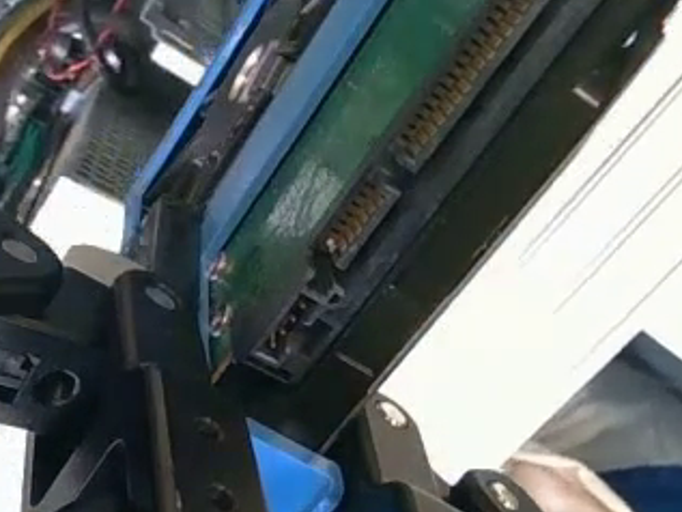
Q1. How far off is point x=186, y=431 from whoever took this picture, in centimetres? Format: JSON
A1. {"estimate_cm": 8.8}

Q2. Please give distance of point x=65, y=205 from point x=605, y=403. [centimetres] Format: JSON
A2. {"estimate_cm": 81.3}

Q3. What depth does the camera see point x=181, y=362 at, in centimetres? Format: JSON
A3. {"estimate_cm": 10.0}

